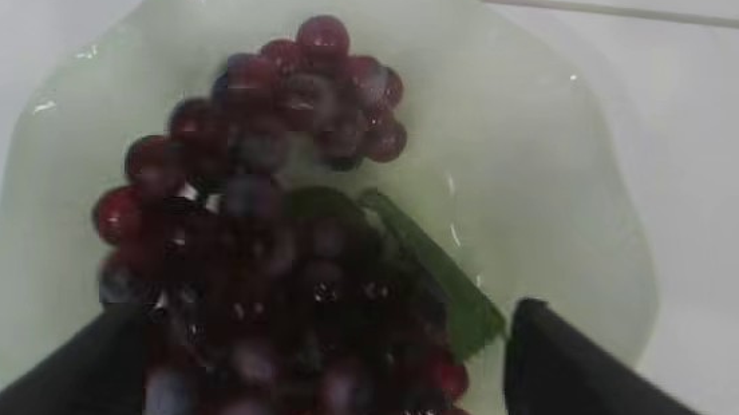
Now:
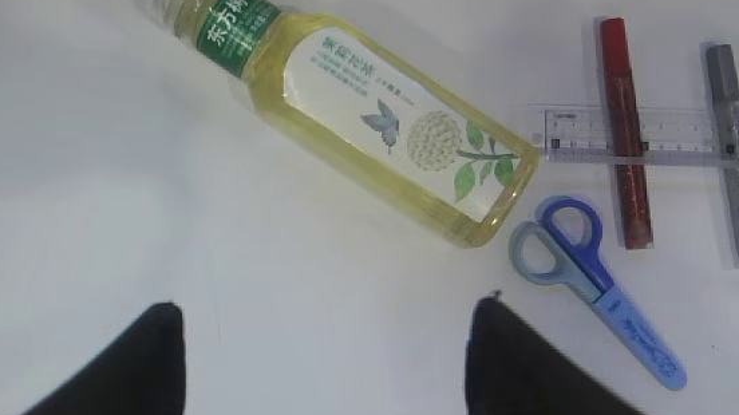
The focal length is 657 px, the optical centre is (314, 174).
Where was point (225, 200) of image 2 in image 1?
out of view
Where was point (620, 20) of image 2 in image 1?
out of view
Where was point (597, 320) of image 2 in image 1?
out of view
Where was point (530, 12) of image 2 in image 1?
out of view
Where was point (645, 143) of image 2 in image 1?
out of view
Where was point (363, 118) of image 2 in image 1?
out of view
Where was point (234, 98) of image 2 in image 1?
out of view
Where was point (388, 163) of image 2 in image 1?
out of view
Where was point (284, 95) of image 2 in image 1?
out of view
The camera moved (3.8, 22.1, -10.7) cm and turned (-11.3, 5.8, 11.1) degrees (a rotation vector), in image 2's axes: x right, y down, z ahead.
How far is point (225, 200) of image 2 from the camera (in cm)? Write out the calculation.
Same point in image 1: out of view, so can't triangulate
Depth by eye ≈ 36.3 cm
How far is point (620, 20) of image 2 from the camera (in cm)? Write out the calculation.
Same point in image 1: out of view, so can't triangulate
Depth by eye ≈ 37.8 cm
